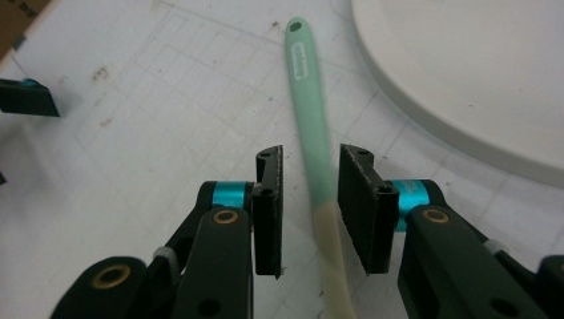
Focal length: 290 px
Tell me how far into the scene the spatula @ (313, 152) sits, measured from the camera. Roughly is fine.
Around 13 centimeters.
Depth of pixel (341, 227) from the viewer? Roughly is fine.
I'd estimate 11 centimeters.
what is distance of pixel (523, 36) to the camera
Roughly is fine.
It's about 10 centimeters away.
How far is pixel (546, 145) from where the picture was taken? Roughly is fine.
9 centimeters or so.
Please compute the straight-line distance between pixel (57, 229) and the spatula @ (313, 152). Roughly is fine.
Estimated: 17 centimeters.
